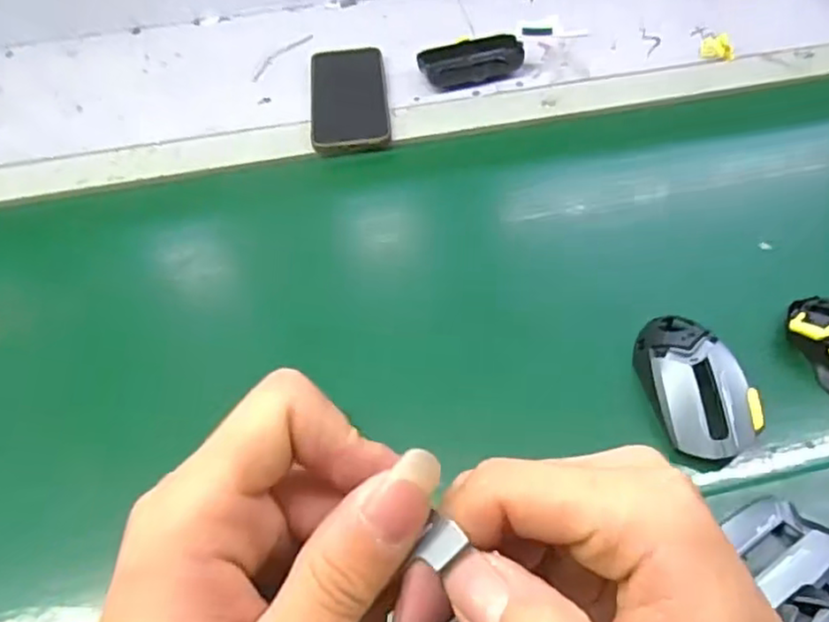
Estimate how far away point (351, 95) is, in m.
0.678
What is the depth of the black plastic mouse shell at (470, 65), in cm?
71.3
